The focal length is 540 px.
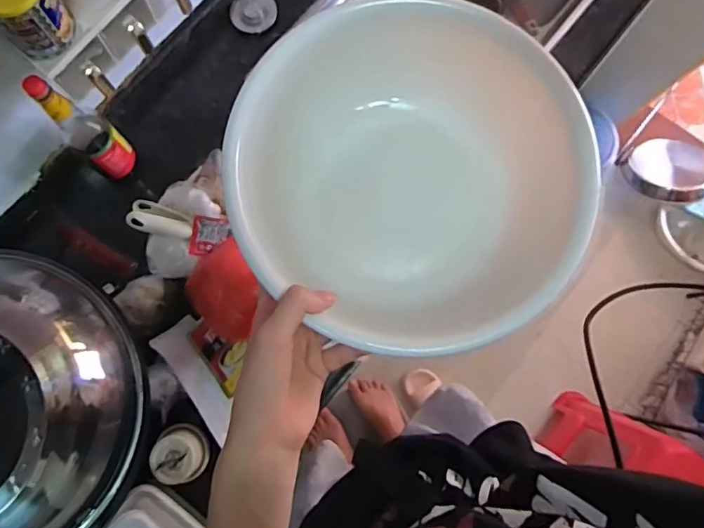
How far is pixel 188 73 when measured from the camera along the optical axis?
921 millimetres

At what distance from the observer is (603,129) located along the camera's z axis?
58.91 inches

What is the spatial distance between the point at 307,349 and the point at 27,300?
48.7 centimetres

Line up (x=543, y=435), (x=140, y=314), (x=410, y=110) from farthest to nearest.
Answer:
(x=543, y=435), (x=140, y=314), (x=410, y=110)

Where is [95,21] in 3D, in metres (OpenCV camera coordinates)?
(-0.305, -0.288, 0.597)

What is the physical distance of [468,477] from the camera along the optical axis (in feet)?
1.68

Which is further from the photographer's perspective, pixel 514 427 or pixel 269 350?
pixel 514 427

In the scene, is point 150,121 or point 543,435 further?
point 543,435

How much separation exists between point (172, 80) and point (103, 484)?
0.64m

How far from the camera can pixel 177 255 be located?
81.0 cm

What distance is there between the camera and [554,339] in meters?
1.69

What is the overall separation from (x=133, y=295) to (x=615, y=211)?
1.55 metres

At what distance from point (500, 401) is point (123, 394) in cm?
125.5

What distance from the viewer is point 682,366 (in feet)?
5.44

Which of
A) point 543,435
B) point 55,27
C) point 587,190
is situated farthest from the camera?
point 543,435

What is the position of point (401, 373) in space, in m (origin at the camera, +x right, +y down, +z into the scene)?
(0.133, 0.312, 1.616)

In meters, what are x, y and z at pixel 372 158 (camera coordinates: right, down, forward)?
(0.016, -0.092, 0.467)

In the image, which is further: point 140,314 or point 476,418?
point 140,314

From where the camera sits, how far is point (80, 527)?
671 mm

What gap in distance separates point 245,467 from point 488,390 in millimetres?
1476

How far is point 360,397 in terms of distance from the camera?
1.32 m

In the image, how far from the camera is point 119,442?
681 millimetres

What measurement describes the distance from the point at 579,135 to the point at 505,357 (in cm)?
140.7
